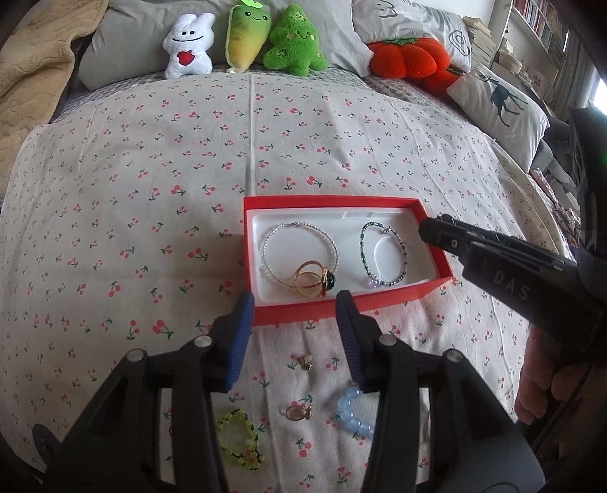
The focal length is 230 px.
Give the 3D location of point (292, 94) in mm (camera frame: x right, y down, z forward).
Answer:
(-2, -242, 337)

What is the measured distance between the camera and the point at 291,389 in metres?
0.157

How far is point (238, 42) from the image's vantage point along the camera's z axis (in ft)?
1.211

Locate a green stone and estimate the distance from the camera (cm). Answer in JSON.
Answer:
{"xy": [330, 280], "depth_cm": 16.9}

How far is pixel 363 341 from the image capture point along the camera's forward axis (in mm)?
75

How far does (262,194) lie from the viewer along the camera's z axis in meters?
0.251

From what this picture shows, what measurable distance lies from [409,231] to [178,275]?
224 mm

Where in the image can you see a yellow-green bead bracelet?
[239,440]

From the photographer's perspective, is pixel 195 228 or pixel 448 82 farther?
pixel 448 82

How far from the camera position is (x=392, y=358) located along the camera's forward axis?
0.213 feet

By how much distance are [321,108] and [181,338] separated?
0.364 meters

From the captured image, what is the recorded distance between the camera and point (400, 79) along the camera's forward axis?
2.071 ft

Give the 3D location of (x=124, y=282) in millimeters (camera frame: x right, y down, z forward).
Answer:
(-156, 40, 172)

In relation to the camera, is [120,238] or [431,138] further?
[431,138]

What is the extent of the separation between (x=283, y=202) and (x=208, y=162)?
13.5 cm

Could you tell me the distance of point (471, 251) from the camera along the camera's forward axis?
84 millimetres

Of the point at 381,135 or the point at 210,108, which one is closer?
the point at 210,108

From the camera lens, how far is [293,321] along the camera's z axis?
7.26 inches

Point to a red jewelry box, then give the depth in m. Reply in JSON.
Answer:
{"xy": [265, 316], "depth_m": 0.157}

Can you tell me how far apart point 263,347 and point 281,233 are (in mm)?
96

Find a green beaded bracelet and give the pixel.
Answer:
(383, 258)

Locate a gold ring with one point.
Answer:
(297, 413)

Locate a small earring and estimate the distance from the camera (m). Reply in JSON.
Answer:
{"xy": [305, 362], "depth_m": 0.172}
